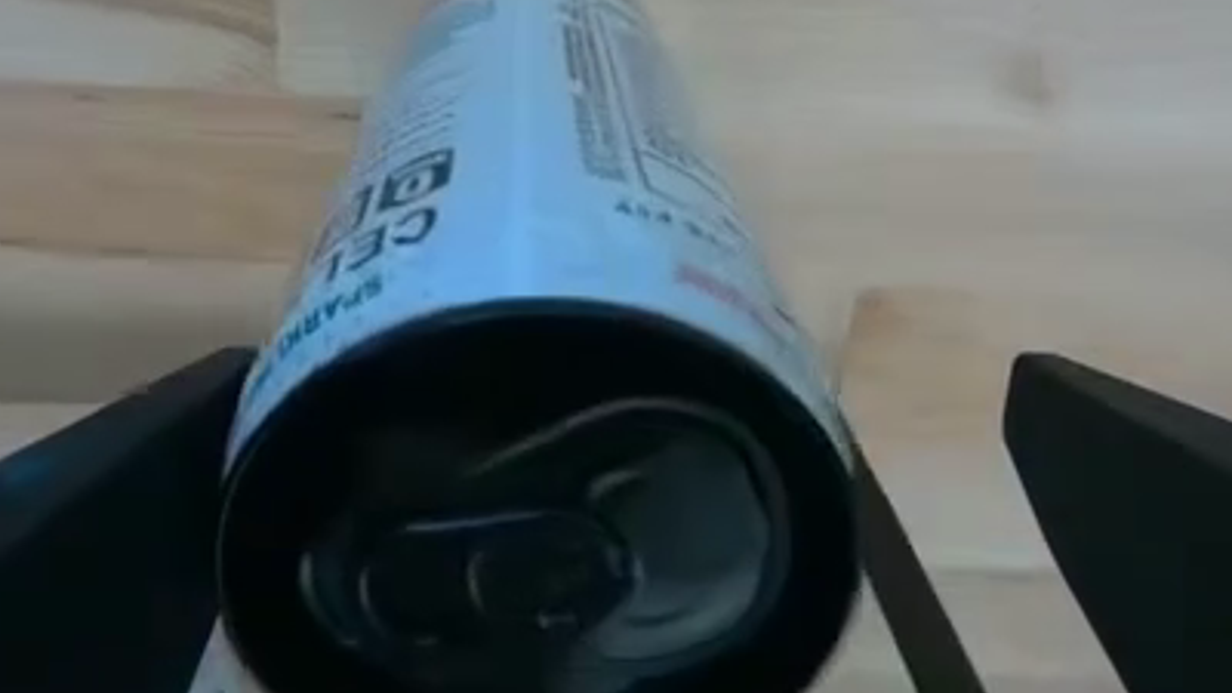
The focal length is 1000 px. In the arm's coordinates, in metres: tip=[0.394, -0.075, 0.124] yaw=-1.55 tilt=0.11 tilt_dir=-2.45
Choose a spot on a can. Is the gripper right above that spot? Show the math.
Can: pixel (543, 364)
Where the gripper would land: (642, 393)
Offset right in the image ≈ -0.013 m
Offset up in the image ≈ 0.022 m
Image right, in the arm's axes = (cos(yaw), sin(yaw)) = (cos(-1.55), sin(-1.55)) = (0.021, -1.000)
Image up, in the arm's axes = (-sin(yaw), cos(yaw)) = (1.000, 0.021)
Move = offset right × image right + offset up × image up = -0.013 × (0.021, -1.000) + 0.022 × (1.000, 0.021) = (0.022, 0.013) m
Target = tip + move = (0.394, -0.075) + (0.022, 0.013) = (0.416, -0.062) m
Length of the move = √(0.022² + 0.013²) = 0.026 m
Lined up (within 0.02 m)? 0.026 ≥ 0.02, so no
